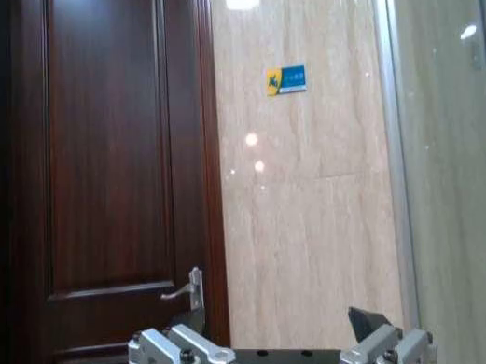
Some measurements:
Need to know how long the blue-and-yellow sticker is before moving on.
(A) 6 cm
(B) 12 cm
(B) 12 cm
